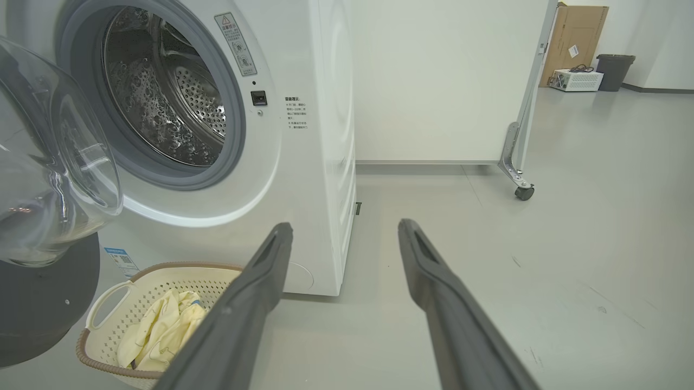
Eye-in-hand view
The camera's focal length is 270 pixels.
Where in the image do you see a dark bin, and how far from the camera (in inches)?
615,70, 88 in
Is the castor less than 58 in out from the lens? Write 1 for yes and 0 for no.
1
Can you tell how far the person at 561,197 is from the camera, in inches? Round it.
not in view
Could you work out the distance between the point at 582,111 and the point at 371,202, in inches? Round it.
around 72 in
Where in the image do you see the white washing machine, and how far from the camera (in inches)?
315,135, 16 in
